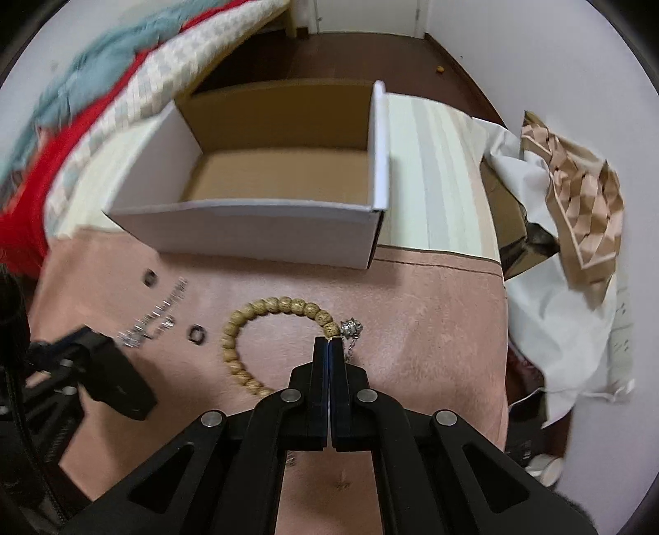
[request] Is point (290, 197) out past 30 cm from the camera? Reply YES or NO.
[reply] NO
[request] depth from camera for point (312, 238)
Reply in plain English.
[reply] Close to 13.5 cm.
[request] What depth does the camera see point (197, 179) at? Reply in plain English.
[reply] About 20.7 cm.
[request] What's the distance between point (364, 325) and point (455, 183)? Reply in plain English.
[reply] 14.8 cm
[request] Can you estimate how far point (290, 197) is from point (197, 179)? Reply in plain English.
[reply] Approximately 10.1 cm.
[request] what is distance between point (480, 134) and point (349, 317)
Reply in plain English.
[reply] Around 31.2 cm.
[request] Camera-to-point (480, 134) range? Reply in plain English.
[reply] Roughly 25.9 cm from the viewpoint.
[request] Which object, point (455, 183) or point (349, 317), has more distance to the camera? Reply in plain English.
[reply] Point (455, 183) is the more distant one.
